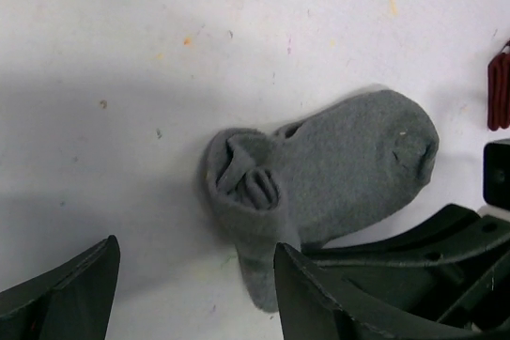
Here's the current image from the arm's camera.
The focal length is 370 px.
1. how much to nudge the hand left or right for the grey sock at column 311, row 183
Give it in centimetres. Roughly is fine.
right by 6 centimetres
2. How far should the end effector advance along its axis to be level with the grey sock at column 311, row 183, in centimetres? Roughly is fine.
~6 centimetres
